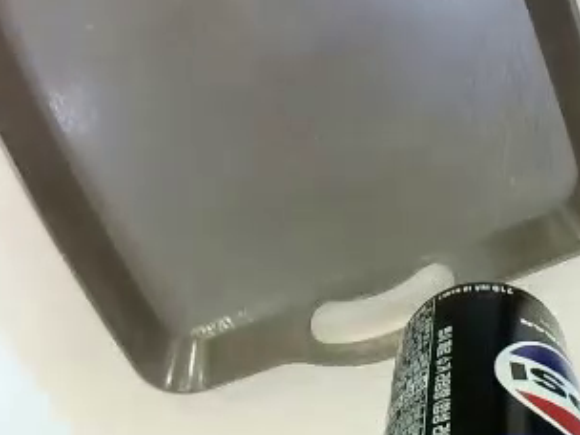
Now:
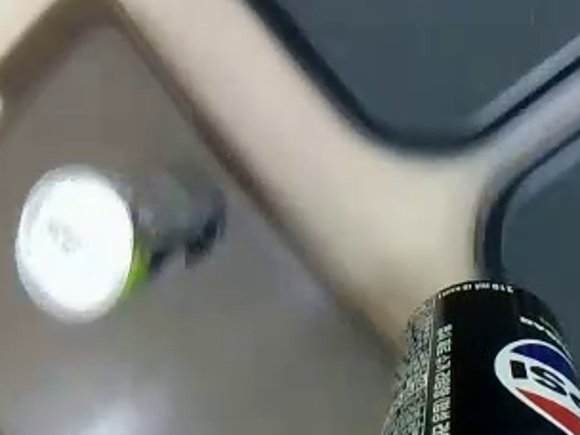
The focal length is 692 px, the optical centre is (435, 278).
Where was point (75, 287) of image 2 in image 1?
out of view
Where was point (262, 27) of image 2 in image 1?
out of view
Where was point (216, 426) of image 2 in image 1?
[304, 45]
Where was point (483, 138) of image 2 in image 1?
out of view
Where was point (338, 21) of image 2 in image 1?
out of view
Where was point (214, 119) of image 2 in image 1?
out of view
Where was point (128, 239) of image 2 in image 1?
out of view
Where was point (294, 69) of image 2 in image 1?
out of view
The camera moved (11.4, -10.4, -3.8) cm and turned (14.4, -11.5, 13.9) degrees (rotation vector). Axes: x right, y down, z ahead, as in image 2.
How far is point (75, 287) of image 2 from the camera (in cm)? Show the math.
In image 1: out of view, so can't triangulate
Depth ~ 24.0 cm
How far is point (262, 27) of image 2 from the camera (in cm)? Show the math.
In image 1: out of view, so can't triangulate
Depth ~ 33.0 cm
